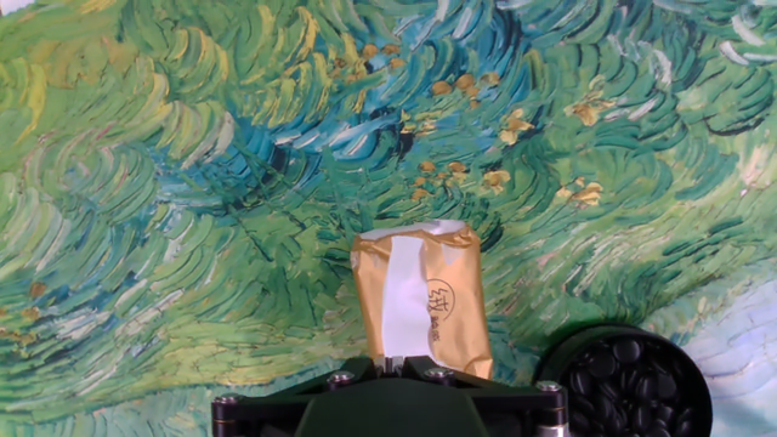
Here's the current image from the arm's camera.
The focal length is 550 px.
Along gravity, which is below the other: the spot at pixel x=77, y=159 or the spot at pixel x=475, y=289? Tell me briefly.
The spot at pixel x=77, y=159 is lower.
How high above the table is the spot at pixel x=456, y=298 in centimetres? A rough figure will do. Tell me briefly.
It's 6 cm up.
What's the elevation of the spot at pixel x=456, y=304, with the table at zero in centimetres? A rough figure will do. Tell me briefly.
It's 6 cm up.
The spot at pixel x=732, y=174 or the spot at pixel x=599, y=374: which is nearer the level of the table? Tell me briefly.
It's the spot at pixel x=732, y=174.
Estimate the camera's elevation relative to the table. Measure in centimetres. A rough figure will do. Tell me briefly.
It's 45 cm up.
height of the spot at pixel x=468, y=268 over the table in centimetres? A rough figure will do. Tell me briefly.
Its height is 5 cm.
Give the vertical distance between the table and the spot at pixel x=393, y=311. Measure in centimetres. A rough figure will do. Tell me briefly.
Its height is 10 cm.
